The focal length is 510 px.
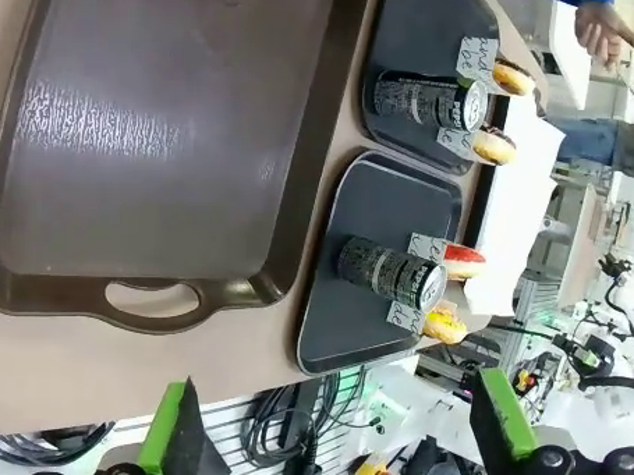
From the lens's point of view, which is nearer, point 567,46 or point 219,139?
point 219,139

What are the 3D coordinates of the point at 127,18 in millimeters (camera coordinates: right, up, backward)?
(-125, 143, -295)

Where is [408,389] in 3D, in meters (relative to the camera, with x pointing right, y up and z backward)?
(0.203, -0.336, -1.073)

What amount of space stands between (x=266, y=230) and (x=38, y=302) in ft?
0.721

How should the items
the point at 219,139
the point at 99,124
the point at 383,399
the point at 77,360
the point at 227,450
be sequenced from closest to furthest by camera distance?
1. the point at 99,124
2. the point at 77,360
3. the point at 219,139
4. the point at 227,450
5. the point at 383,399

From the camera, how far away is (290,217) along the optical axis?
461 mm

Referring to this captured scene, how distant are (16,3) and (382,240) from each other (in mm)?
486

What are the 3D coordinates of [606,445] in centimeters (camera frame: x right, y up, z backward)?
(68.5, -49.5, -99.2)

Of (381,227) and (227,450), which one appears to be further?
(227,450)

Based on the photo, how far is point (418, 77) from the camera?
0.482 m

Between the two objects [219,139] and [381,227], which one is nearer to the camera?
[219,139]

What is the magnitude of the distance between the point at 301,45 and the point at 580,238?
2.285 m

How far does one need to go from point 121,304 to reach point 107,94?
0.487ft

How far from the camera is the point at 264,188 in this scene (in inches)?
17.28

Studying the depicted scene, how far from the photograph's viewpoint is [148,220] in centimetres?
35.5

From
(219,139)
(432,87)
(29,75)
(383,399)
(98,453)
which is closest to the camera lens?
(29,75)

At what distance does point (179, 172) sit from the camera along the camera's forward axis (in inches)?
14.33

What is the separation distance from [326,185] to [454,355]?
2.543 metres

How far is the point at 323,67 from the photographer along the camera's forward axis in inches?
17.51

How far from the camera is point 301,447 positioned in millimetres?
887

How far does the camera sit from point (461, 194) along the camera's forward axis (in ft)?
2.462

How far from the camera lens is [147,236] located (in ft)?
1.173

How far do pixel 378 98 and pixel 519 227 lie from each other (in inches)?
21.79
